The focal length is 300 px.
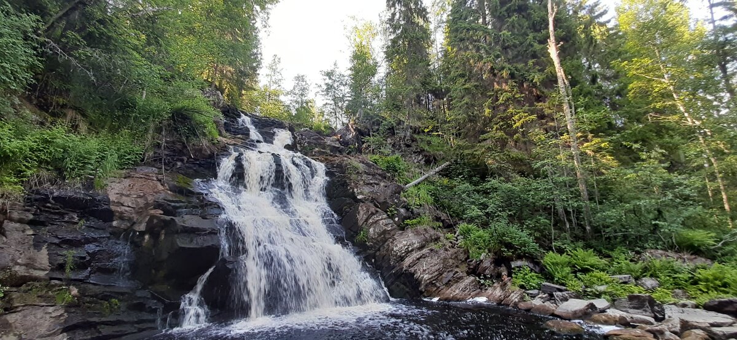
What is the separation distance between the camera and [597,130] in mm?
15328

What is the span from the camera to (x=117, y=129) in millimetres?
9977

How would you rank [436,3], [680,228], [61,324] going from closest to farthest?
[61,324] → [680,228] → [436,3]

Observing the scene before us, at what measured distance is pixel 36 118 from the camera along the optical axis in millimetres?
7832

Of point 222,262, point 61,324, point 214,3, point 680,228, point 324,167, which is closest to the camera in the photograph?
point 61,324

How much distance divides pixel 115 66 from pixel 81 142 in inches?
94.1

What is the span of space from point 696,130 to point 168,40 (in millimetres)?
21215

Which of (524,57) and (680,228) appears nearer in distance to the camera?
(680,228)

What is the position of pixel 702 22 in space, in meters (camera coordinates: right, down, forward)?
(18.51, -8.17, 16.56)

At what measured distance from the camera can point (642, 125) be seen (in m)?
13.8

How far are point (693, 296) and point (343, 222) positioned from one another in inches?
402

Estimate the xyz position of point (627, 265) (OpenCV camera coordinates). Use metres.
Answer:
(7.52, 2.78, 8.66)

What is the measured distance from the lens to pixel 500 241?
34.0ft

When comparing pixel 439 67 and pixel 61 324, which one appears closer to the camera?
pixel 61 324

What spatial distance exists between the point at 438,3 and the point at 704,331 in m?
27.9

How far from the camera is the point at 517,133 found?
604 inches

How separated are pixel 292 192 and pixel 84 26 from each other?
8295 millimetres

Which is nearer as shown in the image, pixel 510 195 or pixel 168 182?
pixel 168 182

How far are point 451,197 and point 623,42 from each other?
1421 cm

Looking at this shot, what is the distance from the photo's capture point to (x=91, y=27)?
8.34m

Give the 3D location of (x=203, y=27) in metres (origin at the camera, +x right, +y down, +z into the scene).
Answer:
(-9.44, -8.16, 17.09)

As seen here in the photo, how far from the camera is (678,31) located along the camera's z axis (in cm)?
1501

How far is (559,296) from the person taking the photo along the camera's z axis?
25.9ft
